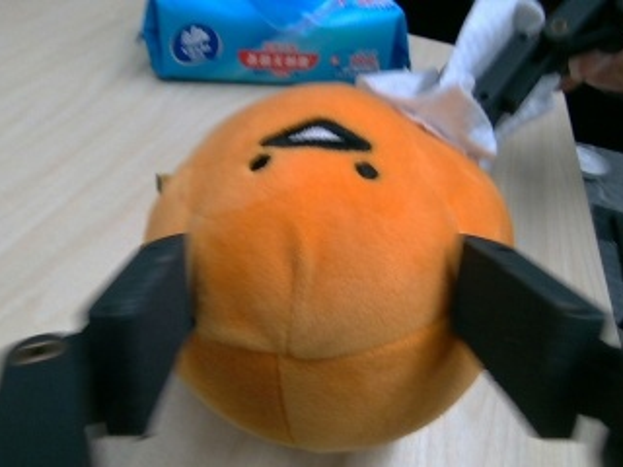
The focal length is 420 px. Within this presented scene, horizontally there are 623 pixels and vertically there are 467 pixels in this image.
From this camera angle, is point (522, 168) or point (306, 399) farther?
point (522, 168)

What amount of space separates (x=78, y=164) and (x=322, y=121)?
0.20 meters

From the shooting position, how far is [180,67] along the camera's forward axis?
1.018 ft

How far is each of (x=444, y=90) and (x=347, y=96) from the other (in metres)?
0.05

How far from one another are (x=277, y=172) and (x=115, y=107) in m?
0.25

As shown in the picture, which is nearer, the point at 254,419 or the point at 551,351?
the point at 551,351

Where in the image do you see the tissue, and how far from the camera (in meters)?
(464, 88), 0.145 meters

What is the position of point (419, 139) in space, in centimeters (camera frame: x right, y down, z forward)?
(2.7, -2.4, 10.8)

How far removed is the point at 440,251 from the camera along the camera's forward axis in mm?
93

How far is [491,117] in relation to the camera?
157 millimetres

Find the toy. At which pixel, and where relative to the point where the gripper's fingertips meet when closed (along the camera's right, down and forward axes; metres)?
(320, 263), offset (-0.001, -0.002, -0.032)

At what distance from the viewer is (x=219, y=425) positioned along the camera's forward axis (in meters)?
0.15

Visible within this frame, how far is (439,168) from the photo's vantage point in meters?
0.10

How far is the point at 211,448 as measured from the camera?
0.15 m

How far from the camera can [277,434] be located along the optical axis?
0.307ft

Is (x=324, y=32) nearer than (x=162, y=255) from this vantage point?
No

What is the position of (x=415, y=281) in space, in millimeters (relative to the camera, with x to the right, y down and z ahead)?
(21, 10, 87)

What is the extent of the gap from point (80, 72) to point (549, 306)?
13.98 inches

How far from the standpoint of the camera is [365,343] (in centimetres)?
8.3
